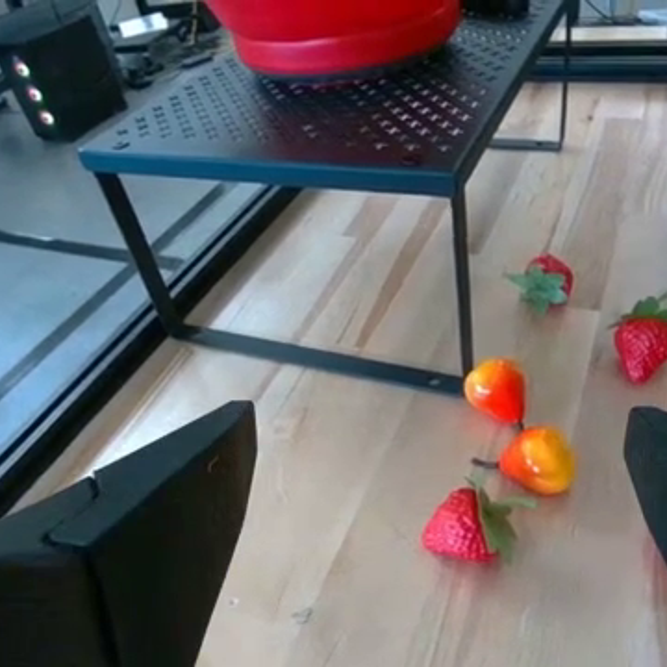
What left-right shift would put the TCP in line with the strawberry at (x=651, y=325)?

12.9 cm to the right or so.

Tell me how far into the scene the strawberry at (x=651, y=325) sits, measured from the camera.

Close to 32.4 cm.

